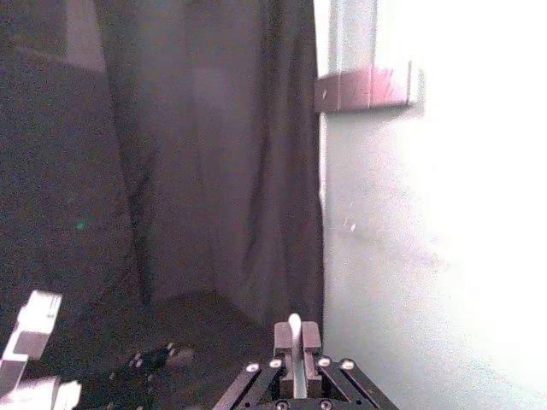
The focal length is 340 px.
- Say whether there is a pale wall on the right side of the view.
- Yes, there is.
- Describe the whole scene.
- A dark curtain hangs across the left and middle of the view, beside a bright, pale wall on the right with a reddish-brown block-like piece near its top. Black gripper parts show at the bottom centre, and some blurry white and dark objects are at the lower left. The image is grainy and overexposed on the right.
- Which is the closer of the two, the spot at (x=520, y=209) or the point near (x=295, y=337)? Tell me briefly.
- The closer one is the point near (x=295, y=337).
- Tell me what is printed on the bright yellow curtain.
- The curtain isn't bright yellow; it is dark and looks plain, with no visible print.
